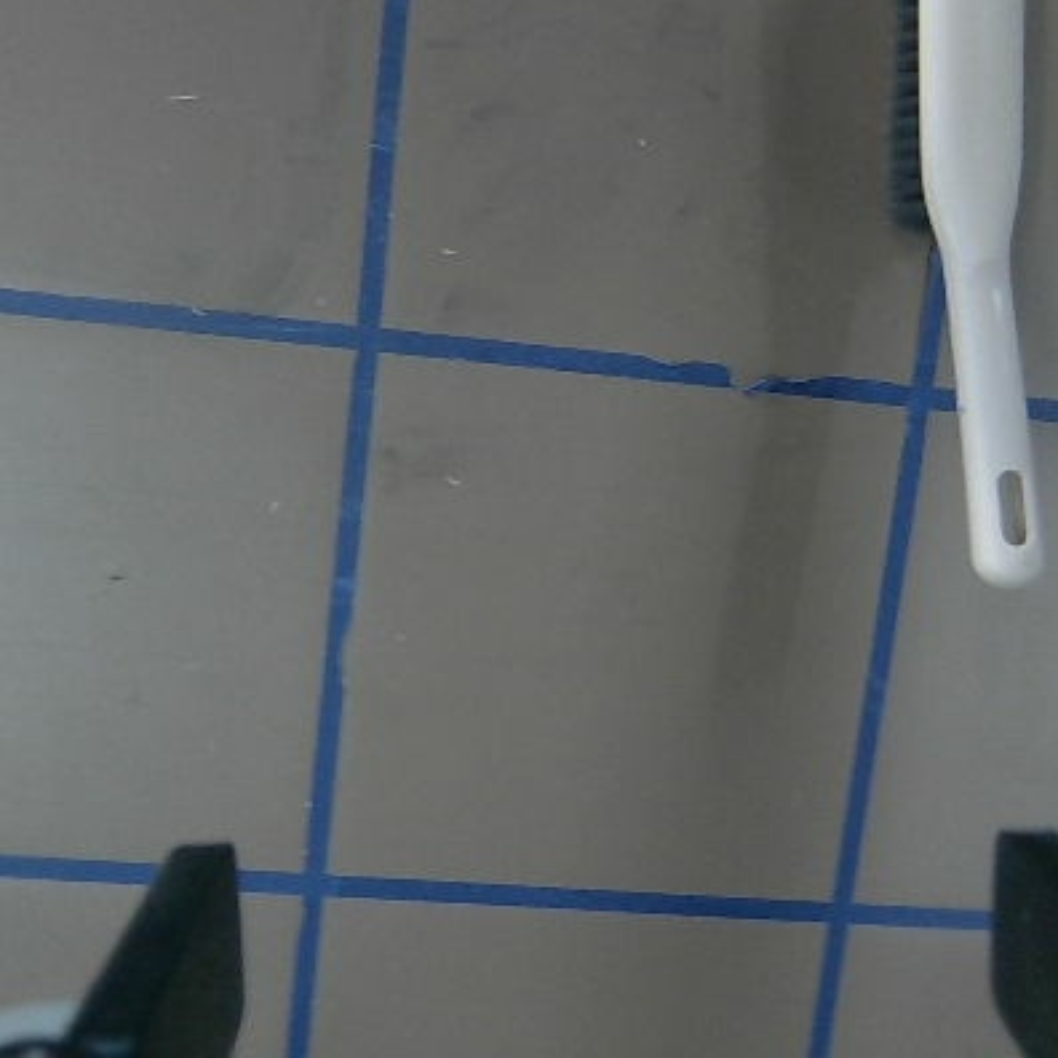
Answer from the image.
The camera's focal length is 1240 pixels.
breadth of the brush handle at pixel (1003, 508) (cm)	2.6
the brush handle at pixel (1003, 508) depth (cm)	47.4
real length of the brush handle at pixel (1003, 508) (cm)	12.2
